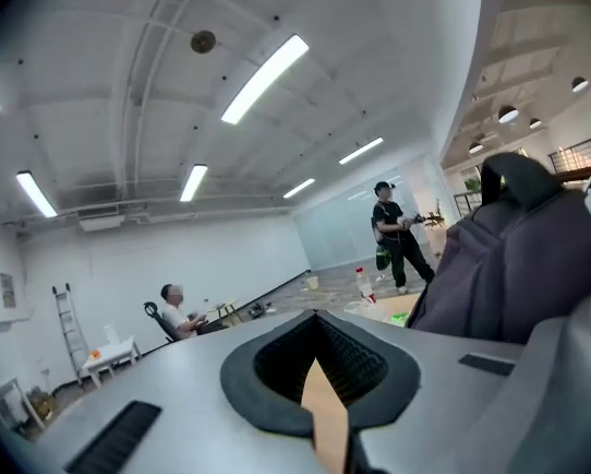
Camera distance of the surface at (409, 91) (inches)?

98.8 in.

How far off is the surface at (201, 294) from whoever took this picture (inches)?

145.7 in.

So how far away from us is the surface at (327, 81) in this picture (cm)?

222.0 cm.

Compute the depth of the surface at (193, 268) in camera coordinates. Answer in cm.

377.6 cm.

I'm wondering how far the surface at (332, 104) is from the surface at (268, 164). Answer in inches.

96.1 in.

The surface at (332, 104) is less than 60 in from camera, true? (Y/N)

N.

